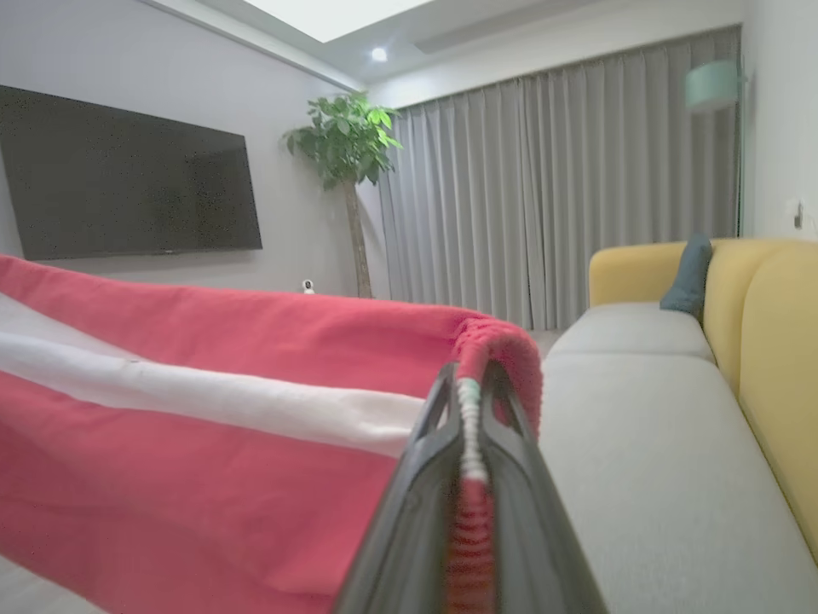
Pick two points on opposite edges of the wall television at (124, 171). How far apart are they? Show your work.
True size ≈ 71.8 cm
Edges: (122, 109), (128, 255)
Size in the image = √((128 - 122)² + (255 - 109)²) = 146 px
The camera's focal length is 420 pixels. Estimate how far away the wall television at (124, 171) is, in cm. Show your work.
Distance = focal length · true size / size in the image = 420 · 71.8 / 146 = 206.5 cm
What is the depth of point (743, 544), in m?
0.485
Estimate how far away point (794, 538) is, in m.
0.500
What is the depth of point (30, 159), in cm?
167.7
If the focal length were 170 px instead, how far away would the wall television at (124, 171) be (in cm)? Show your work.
Distance = focal length · true size / size in the image = 170 · 71.8 / 146 = 83.6 cm
